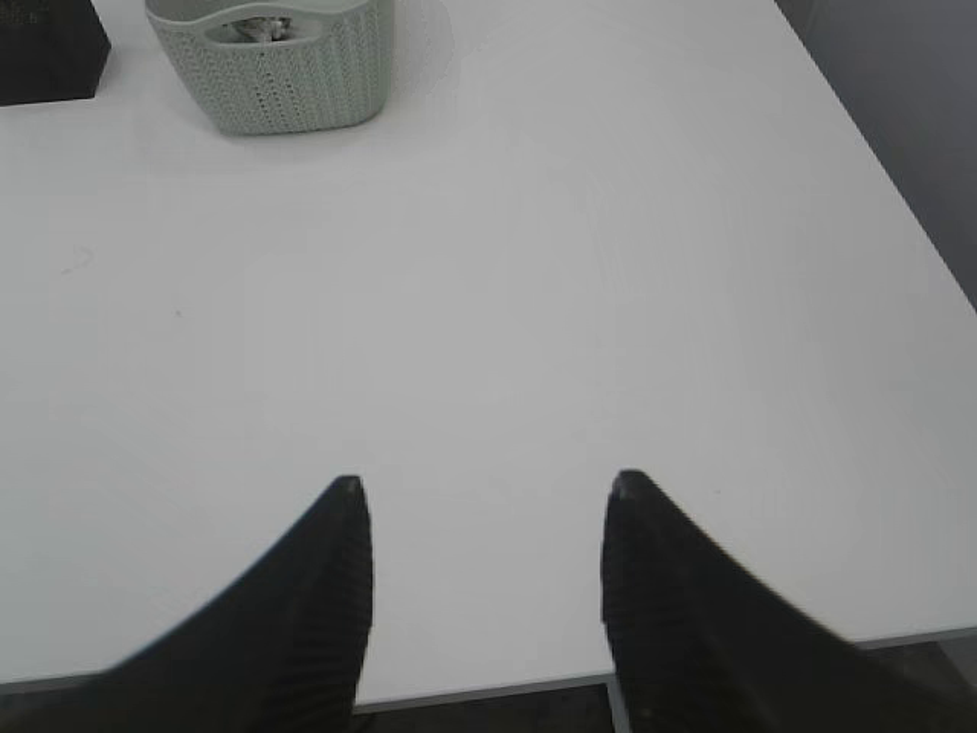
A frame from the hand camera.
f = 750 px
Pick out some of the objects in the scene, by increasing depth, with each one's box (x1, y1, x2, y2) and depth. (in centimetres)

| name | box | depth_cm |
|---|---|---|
| gray plastic basket | [145, 0, 394, 134] | 47.9 |
| black box | [0, 0, 110, 105] | 52.2 |

